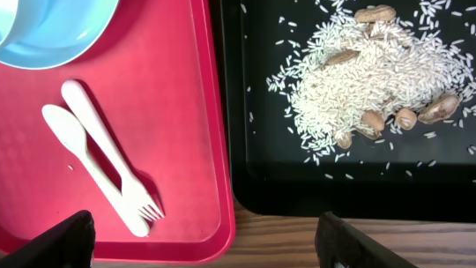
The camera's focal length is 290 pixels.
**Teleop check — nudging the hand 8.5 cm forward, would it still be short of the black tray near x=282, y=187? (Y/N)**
Y.

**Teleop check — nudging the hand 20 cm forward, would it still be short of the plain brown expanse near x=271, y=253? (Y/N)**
N.

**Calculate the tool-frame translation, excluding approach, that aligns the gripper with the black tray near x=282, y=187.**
Right 6.7 cm, down 8.6 cm.

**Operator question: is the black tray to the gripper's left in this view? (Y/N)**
N.

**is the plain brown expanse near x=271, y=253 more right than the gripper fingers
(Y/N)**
Y.

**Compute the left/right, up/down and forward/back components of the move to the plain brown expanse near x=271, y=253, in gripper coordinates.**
Right 6.5 cm, down 16.4 cm, forward 12.9 cm.

